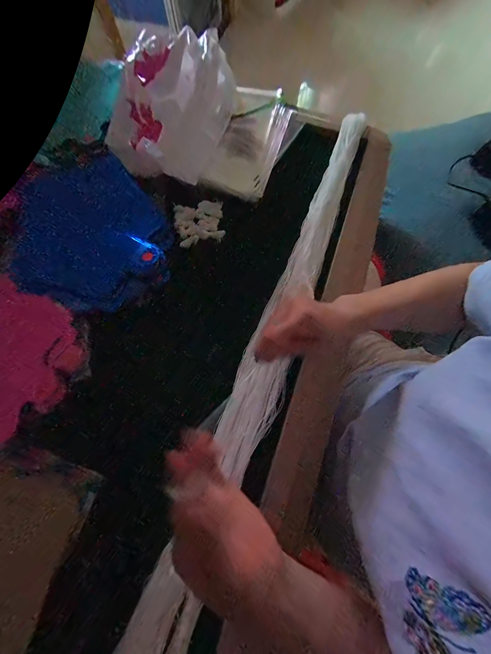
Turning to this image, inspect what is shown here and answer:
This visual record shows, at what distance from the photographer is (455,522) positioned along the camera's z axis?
189mm

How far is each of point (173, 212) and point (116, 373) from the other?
267 millimetres

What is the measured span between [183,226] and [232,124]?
0.197 meters

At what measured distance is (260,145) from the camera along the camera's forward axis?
0.433 metres

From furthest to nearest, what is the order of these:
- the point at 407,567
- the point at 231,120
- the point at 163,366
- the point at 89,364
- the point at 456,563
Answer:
the point at 231,120, the point at 163,366, the point at 89,364, the point at 407,567, the point at 456,563

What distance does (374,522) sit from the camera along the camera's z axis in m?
0.251

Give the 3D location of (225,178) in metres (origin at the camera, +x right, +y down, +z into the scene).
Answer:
(-0.032, -0.233, 0.412)

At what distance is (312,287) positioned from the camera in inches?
14.33

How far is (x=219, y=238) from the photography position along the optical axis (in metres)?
0.421

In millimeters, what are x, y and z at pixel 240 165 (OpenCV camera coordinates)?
(-8, -257, 417)

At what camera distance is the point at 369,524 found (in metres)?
0.253

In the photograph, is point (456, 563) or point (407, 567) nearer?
point (456, 563)

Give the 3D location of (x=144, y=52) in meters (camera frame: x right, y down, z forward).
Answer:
(-0.154, -0.419, 0.400)

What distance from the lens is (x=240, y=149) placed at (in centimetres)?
42.9

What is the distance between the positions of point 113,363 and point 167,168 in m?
0.297

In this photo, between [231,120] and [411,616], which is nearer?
[411,616]

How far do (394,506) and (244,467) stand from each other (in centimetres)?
15.3

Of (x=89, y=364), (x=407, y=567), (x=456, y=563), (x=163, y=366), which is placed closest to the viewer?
(x=456, y=563)

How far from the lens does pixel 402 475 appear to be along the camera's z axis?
9.70 inches

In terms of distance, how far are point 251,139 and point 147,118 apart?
162 millimetres

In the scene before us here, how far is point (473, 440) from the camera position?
202 millimetres

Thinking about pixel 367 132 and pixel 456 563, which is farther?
pixel 367 132

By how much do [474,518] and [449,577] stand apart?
0.042 m
